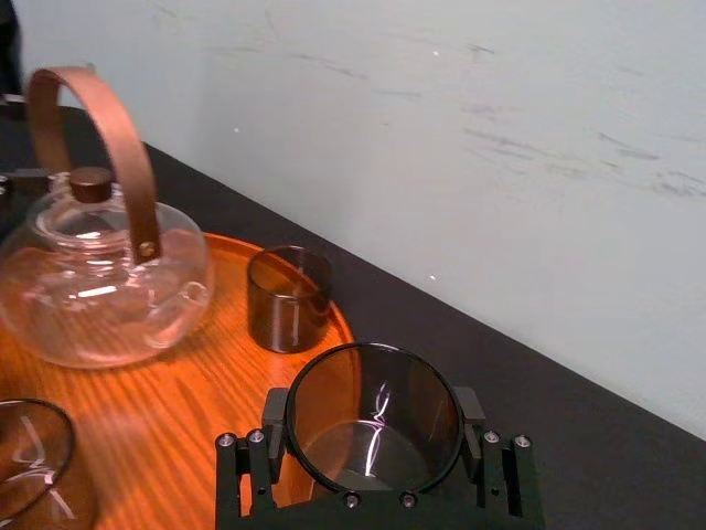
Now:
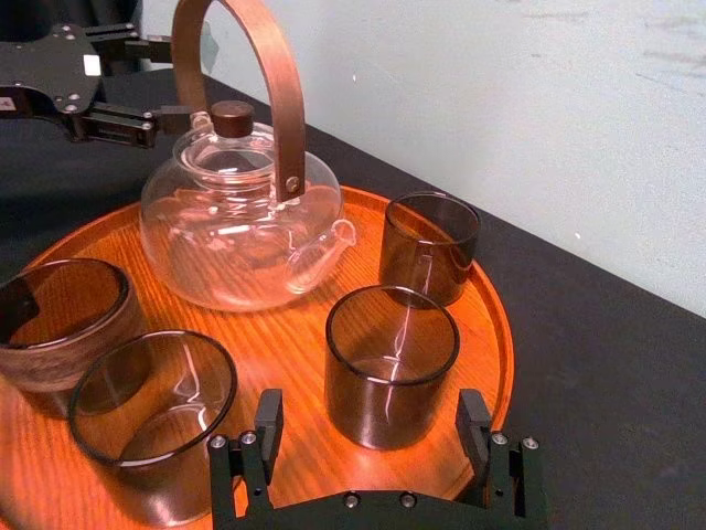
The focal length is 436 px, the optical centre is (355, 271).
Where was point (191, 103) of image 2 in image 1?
[51, 165]
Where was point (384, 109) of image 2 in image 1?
[265, 161]
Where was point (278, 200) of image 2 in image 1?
[134, 263]
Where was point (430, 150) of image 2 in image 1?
[307, 200]
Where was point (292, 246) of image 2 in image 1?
[153, 304]
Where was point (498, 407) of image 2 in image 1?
hidden
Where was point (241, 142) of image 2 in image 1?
[101, 207]
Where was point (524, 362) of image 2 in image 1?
hidden
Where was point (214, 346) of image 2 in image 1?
[56, 412]
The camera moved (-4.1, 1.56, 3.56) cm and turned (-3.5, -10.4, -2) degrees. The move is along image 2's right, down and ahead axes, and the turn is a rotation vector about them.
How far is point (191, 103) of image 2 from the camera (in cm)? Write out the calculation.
Same point in image 1: (51, 165)
Lens distortion: small
With the camera's turn undone = (51, 165) rotated by (3.5, 10.4, 2) degrees = (156, 140)
Disparity in y = 140 − 103 = 37 px
Pixels from centre = 140 − 271 = -131 px
Depth = (focal length × move down − pixels from centre × move ahead) ÷ disparity = (436 × 1.56 − (-131) × 3.56) ÷ 37 = (680.16 − (-466.36)) ÷ 37 = 1146.52 ÷ 37 = 31.0 cm
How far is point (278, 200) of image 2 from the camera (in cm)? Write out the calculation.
Same point in image 1: (134, 263)
Lens distortion: small
With the camera's turn undone = (134, 263) rotated by (3.5, 10.4, 2) degrees = (226, 232)
Disparity in x = 226 − 278 = -52 px
Pixels from centre = 226 − 355 = -129 px
Depth = (focal length × move right − pixels from centre × move ahead) ÷ disparity = (436 × (-4.1) − (-129) × 3.56) ÷ (-52) = (-1787.6 − (-459.24)) ÷ (-52) = -1328.36 ÷ (-52) = 25.5 cm
